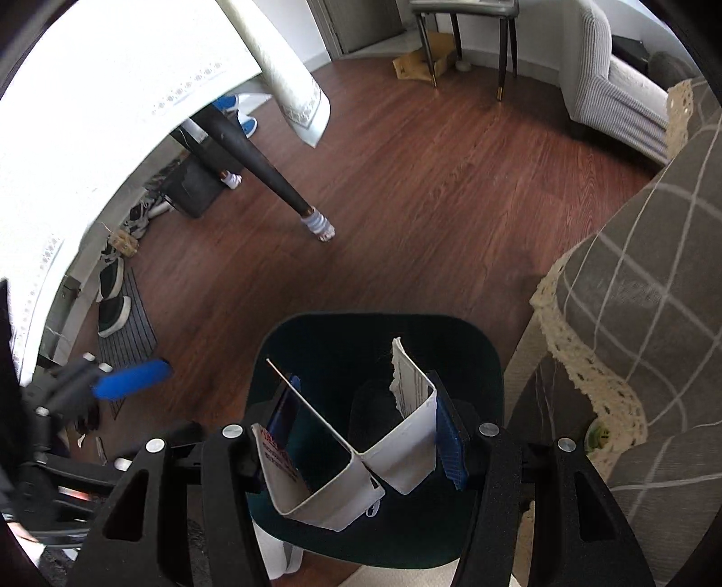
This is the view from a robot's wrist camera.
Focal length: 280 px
Prompt: Between the point at (269, 112) and the point at (470, 214), which is further from where the shot was taken?
Response: The point at (269, 112)

Prompt: Say which is more distant from the camera: the point at (287, 125) or the point at (469, 218).
Response: The point at (287, 125)

Prompt: Which is closest to the camera between the point at (157, 274) and the point at (288, 135)?
Response: The point at (157, 274)

Prompt: Find the distance between the point at (221, 150) and the camera. In millimetres, please.
Response: ~784 mm

Prompt: Find the real distance, not the image one, between the point at (221, 150) and the point at (469, 218). In millimetres, please.
Response: ~847 mm

